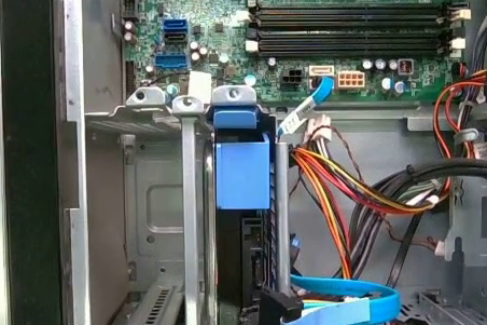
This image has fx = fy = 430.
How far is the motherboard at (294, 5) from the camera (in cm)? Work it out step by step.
Physical size: about 24.2 cm
Edge pixels: (122, 5), (464, 5)
Apparent size = 464 - 122 = 342 px
Distance from the camera = focal length * physical size / apparent size = 430 * 24.2 / 342 = 30.4 cm
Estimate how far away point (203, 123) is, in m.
0.18
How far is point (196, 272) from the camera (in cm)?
17.6
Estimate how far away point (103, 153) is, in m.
0.27
